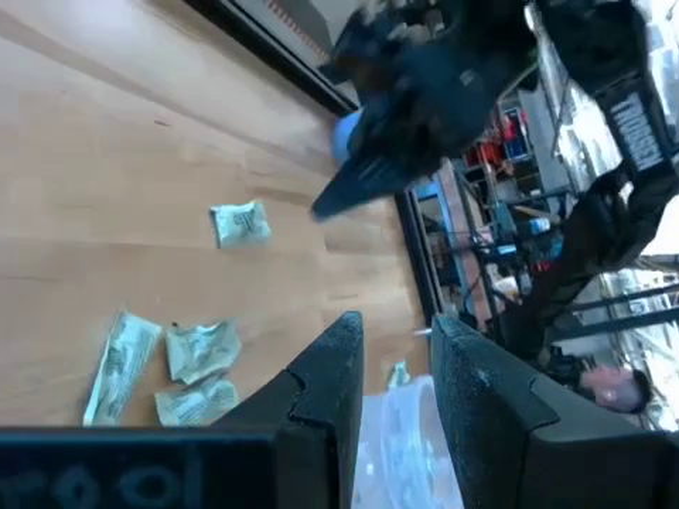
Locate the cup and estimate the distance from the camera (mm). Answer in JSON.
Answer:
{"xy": [392, 423], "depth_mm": 300}

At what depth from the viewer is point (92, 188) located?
0.726 ft

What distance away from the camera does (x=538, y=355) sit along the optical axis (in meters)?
0.677

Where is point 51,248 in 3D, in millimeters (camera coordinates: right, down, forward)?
(-119, -3, 194)

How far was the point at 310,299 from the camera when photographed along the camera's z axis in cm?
39.2

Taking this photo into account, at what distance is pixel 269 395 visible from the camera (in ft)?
0.225

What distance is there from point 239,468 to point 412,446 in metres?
0.271

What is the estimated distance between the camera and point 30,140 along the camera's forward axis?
199 millimetres

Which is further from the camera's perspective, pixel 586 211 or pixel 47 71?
pixel 586 211

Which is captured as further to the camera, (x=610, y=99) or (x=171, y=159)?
(x=610, y=99)

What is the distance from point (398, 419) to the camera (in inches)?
11.80

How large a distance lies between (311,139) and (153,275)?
0.955 feet

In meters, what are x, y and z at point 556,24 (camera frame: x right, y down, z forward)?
(0.140, -0.148, 0.288)

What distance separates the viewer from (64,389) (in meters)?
0.183

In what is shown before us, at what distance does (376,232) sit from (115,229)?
0.420m

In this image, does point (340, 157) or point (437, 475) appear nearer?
point (437, 475)

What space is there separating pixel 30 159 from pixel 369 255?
0.406 meters

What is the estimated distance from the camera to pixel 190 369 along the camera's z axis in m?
0.239
